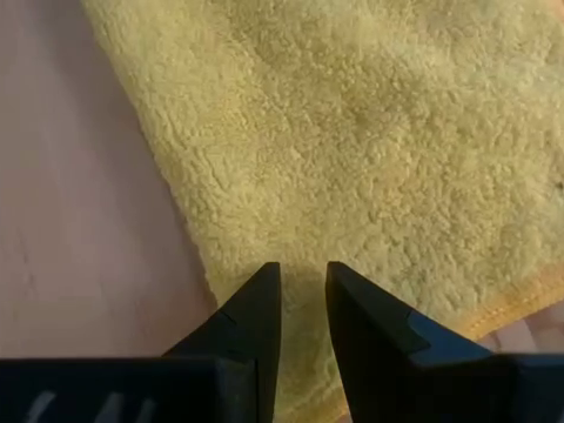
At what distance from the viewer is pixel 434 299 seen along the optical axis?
0.115m

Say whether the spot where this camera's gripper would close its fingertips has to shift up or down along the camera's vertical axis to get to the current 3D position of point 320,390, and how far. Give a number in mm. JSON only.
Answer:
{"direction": "down", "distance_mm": 32}

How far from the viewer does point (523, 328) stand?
120mm

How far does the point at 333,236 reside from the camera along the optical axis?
0.118 metres

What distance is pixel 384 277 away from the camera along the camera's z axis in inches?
4.55

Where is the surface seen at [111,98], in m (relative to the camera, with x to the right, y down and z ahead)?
(-0.059, -0.039, 0.129)

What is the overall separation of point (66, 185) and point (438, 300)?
125 mm

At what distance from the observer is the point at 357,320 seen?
7.7cm

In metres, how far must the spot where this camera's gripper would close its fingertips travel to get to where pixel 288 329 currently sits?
0.016

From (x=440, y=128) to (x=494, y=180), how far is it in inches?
0.91

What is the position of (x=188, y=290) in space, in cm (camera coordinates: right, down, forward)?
(-3.0, 2.5, 12.1)

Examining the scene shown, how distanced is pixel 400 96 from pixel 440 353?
88 mm

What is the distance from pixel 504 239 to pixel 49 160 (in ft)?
0.490

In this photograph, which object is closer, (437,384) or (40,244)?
(437,384)

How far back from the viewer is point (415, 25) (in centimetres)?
12.9

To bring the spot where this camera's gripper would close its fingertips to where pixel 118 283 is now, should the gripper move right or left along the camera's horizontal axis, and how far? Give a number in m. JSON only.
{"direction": "left", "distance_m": 0.060}

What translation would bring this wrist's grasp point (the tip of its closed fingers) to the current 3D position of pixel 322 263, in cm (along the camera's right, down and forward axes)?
(0.5, -0.3, 0.7)

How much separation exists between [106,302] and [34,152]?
0.188ft

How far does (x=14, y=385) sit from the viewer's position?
3.4cm

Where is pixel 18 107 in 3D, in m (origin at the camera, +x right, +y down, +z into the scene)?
(-0.092, -0.036, 0.128)

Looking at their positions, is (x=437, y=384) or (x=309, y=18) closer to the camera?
(x=437, y=384)

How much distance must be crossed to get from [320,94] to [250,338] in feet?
0.286

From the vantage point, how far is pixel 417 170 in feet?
0.395

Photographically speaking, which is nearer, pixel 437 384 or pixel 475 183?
pixel 437 384

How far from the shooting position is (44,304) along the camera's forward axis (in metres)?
0.121
